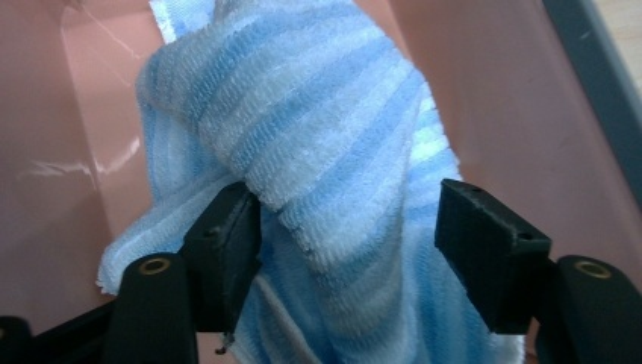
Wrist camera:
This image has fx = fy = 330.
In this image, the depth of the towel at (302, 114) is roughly 9.4 cm.
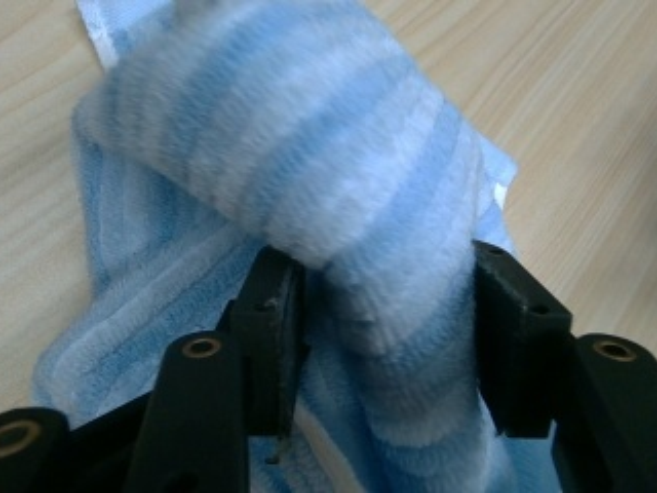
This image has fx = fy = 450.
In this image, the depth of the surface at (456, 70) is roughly 21.1 cm.
